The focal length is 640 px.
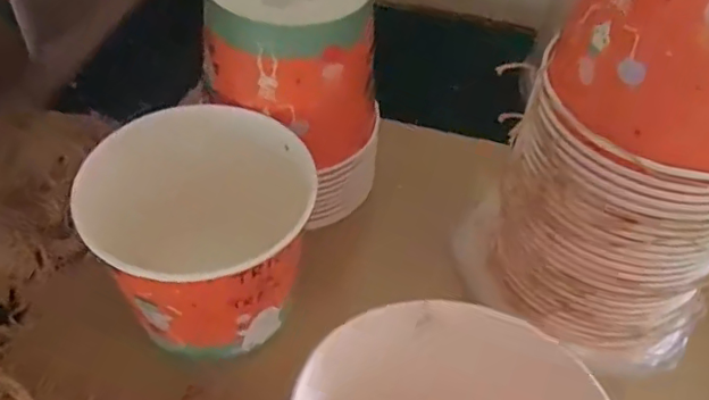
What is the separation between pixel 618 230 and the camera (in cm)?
40.7

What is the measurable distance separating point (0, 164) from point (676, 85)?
52.6 centimetres

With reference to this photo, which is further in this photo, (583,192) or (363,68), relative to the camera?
(363,68)

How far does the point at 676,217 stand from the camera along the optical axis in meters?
0.392

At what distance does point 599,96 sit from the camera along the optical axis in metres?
0.373

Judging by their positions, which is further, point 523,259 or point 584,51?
point 523,259

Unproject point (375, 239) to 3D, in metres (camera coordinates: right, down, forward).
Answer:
(0.021, 0.039, 0.633)

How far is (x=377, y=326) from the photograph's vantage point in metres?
0.370

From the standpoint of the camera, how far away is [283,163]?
1.590 feet

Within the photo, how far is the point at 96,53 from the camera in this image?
802 mm

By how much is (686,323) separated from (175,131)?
42.0 centimetres

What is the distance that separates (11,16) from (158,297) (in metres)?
0.533

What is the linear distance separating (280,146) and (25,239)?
9.67 inches

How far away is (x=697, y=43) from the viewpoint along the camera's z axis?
0.328 meters

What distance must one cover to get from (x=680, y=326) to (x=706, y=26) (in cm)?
27.6

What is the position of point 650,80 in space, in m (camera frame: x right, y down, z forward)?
(0.160, -0.065, 0.347)

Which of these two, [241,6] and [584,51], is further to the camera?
[241,6]

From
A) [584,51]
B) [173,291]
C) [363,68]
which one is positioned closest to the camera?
[584,51]

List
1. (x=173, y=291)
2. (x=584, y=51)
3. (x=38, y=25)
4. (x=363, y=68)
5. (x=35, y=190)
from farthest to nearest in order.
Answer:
(x=38, y=25) → (x=35, y=190) → (x=363, y=68) → (x=173, y=291) → (x=584, y=51)

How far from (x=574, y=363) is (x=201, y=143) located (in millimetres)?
288

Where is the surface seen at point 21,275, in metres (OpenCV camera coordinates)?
(-0.280, 0.064, 0.540)

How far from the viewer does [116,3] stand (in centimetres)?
79.3

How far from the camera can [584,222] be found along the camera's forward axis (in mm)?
414
